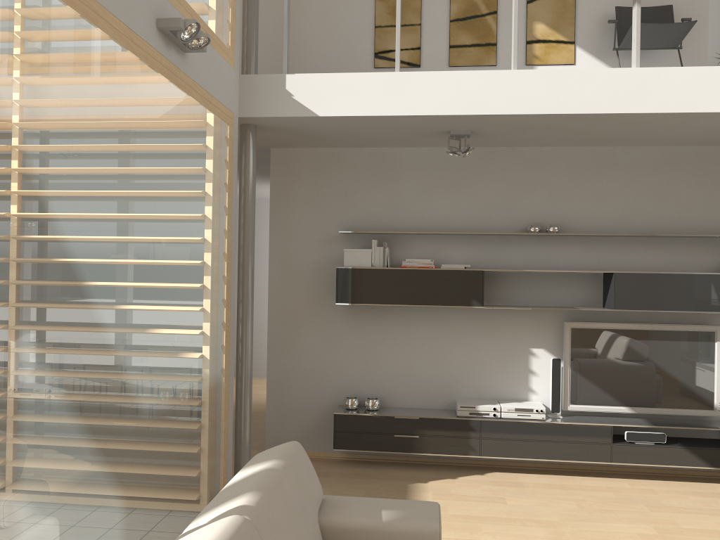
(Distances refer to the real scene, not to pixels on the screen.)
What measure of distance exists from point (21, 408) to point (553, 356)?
418 cm

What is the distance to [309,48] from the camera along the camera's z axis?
5468 mm

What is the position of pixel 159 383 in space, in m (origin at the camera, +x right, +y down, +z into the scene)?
(-1.02, 0.58, 3.19)

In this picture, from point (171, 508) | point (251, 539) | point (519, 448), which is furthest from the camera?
point (519, 448)

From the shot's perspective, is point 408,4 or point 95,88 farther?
point 408,4

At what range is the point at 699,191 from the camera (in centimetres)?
511

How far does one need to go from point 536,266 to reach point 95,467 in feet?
12.5

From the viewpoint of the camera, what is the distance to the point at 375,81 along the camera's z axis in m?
4.30

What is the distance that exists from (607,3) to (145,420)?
4.80 metres

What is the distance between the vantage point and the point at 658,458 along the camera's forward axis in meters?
4.85

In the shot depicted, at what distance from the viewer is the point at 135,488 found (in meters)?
2.94

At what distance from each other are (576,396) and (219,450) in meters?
2.89

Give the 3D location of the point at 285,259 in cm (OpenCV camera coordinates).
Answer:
(-65, -9, 548)

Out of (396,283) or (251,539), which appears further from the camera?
(396,283)

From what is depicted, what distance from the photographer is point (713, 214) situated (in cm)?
510

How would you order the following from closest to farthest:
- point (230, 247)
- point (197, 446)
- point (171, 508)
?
point (171, 508)
point (197, 446)
point (230, 247)

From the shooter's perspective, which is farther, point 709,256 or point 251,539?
point 709,256

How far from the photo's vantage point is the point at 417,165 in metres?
5.36

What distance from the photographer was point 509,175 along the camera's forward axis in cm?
528

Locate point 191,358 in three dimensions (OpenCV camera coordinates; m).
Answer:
(-0.98, 0.52, 3.61)

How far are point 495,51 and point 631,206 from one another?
5.67 ft

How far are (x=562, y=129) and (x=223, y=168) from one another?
2.48m

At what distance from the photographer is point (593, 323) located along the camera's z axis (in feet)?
16.8
